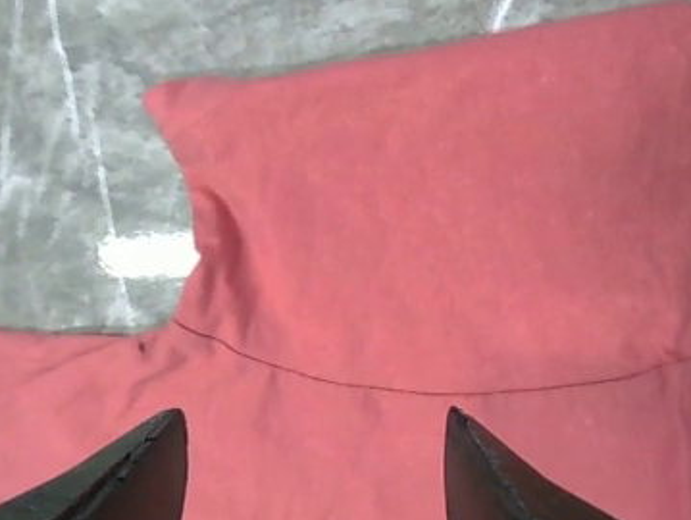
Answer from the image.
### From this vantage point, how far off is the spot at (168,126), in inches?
Around 11.5 in

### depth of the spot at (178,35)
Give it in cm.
Around 30.5 cm

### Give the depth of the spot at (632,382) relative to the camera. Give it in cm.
Around 25.3 cm

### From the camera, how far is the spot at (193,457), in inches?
Around 12.0 in

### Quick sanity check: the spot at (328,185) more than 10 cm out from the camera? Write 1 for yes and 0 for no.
1

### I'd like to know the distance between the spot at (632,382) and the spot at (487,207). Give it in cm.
Around 7.7 cm

